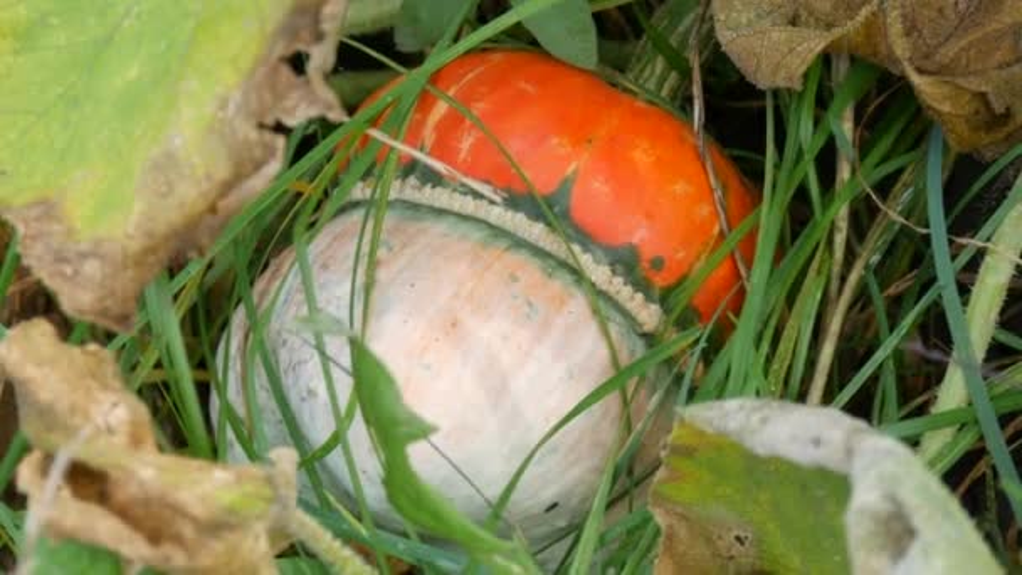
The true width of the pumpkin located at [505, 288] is 19.0 centimeters.
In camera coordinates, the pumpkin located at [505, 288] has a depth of 88.0 centimeters.
